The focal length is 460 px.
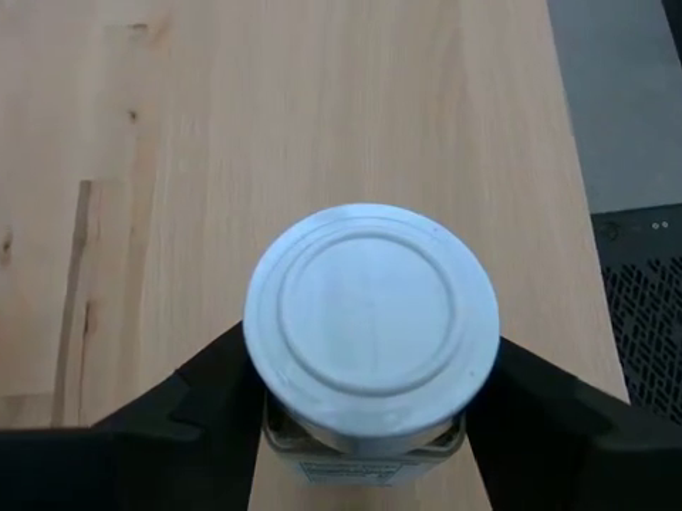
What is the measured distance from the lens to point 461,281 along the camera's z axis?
0.083m

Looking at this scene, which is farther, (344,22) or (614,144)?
(614,144)

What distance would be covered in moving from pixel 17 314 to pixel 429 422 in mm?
358

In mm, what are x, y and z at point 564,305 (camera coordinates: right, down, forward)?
(94, 21, 197)

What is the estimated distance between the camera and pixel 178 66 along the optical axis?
0.739 feet

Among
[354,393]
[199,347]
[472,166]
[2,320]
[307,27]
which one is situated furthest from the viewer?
[2,320]

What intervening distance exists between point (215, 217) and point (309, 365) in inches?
5.46

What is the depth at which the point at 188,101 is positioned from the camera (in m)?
0.219

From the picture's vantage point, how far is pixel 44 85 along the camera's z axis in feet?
1.272

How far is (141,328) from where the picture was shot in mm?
184

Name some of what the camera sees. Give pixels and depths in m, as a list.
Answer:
- lid (358, 443): 0.075 m
- white-lidded spice jar (375, 320): 0.080 m

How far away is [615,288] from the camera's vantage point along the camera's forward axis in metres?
0.550

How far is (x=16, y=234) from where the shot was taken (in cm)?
34.4

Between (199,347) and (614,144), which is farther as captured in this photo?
(614,144)

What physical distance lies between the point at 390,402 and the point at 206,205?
0.152 meters

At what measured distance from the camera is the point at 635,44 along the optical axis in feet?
4.746

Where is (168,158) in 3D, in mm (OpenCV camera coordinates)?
(-80, -45, 209)
